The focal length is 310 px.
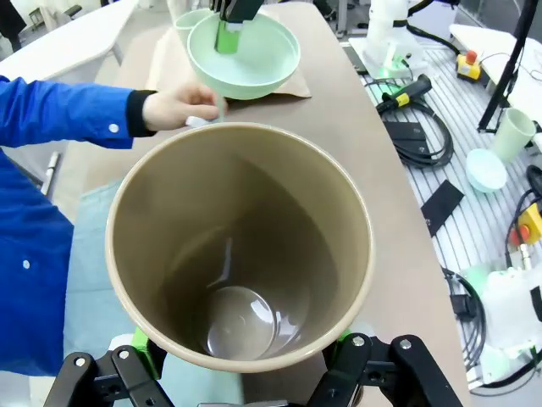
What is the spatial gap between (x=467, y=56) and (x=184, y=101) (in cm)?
90.2

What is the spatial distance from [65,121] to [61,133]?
1.13 inches

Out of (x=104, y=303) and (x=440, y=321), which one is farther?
(x=104, y=303)

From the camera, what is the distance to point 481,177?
1.859ft

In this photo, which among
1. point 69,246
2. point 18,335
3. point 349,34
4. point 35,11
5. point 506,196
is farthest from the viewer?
point 35,11

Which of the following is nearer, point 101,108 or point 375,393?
point 375,393

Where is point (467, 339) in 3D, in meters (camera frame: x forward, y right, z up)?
(0.432, 0.362, -0.231)

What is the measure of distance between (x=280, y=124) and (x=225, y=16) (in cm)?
29.2

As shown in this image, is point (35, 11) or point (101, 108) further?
point (35, 11)

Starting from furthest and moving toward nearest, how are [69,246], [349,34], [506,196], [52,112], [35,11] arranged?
[35,11] → [349,34] → [506,196] → [69,246] → [52,112]

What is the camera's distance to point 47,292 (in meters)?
0.398

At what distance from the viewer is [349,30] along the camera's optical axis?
7.340 feet

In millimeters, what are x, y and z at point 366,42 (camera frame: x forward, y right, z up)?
(829, 318, 523)

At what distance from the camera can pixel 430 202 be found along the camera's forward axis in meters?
0.589

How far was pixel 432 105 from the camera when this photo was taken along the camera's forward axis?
2.439 feet

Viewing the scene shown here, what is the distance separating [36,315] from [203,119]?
0.392 metres

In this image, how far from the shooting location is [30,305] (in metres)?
0.354

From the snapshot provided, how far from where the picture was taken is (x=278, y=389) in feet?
1.116

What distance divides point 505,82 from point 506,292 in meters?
0.426

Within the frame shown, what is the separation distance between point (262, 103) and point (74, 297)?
0.503 metres

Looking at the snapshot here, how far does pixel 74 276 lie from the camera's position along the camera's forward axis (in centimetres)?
44.4

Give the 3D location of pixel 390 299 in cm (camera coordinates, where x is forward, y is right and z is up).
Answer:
(38.5, 17.3, -12.2)

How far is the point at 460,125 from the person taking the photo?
70.2 centimetres
